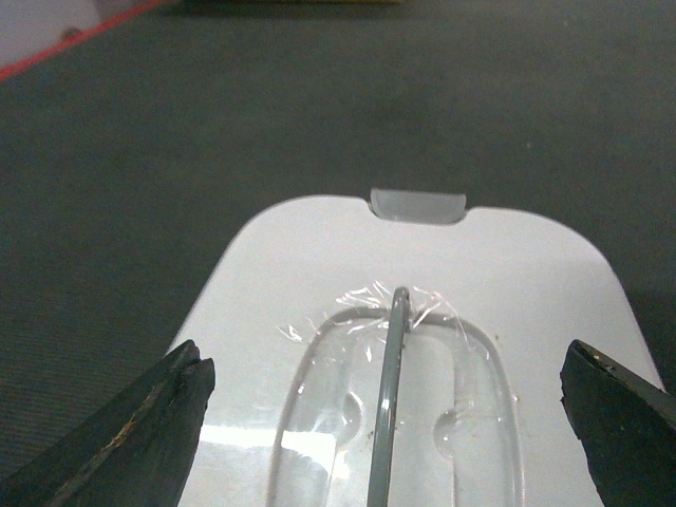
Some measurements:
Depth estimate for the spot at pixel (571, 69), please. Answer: 53.2 cm
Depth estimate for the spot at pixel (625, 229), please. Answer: 29.7 cm
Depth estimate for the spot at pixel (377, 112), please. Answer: 45.4 cm
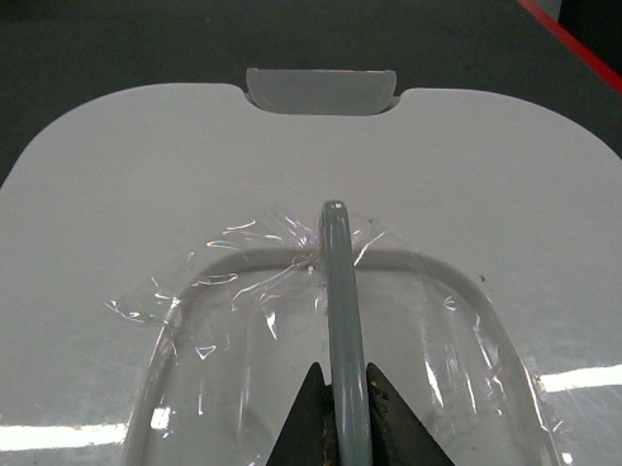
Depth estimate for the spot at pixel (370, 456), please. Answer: 7.5 cm
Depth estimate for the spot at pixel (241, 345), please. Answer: 13.3 cm
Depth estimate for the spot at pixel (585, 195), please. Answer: 17.8 cm
